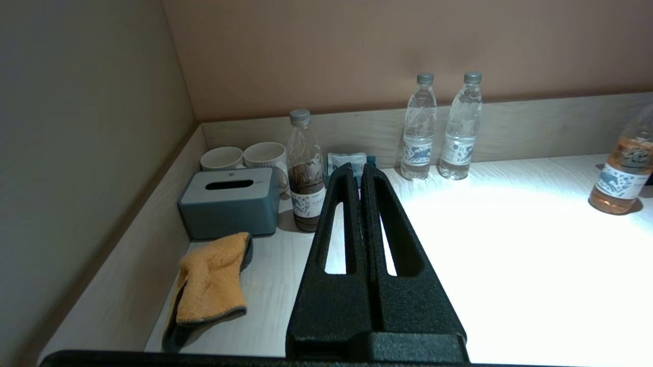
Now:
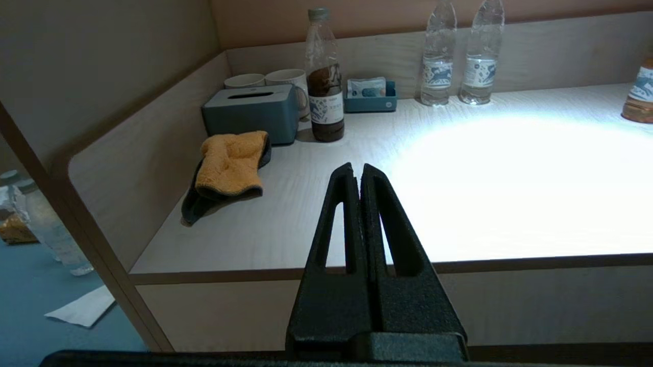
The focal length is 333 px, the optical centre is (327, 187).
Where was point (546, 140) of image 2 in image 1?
[522, 234]
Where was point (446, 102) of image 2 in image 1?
[425, 175]
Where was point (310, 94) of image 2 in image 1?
[292, 187]
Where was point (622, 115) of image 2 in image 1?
[589, 201]
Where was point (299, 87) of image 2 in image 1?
[278, 168]
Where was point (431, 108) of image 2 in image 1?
[411, 184]
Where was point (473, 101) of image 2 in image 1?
[452, 175]
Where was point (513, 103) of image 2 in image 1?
[489, 178]
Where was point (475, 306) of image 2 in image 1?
out of view
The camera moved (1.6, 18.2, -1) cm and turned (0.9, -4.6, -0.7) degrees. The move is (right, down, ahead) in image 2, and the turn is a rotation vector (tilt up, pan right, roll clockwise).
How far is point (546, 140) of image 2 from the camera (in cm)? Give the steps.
In image 1: (522, 234)
Lens distortion: small
Without the rotation = (522, 234) rotated by (-0.9, 4.6, 0.7) degrees = (560, 245)
Parallax in y = 245 - 140 = 105 px
Pixels from centre = 245 - 187 = 58 px
Depth = (focal length * move down - pixels from centre * move ahead) / parallax = (333 * 18.2 - 58 * (-1)) / 105 = (6060.6 - (-58)) / 105 = 6118.6 / 105 = 58.3 cm
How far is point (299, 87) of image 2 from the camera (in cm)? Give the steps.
In image 1: (278, 168)
Lens distortion: small
Without the rotation = (278, 168) rotated by (-0.9, 4.6, 0.7) degrees = (305, 173)
Parallax in y = 173 - 87 = 86 px
Pixels from centre = 173 - 187 = -14 px
Depth = (focal length * move down - pixels from centre * move ahead) / parallax = (333 * 18.2 - (-14) * (-1)) / 86 = (6060.6 - 14) / 86 = 6046.6 / 86 = 70.3 cm
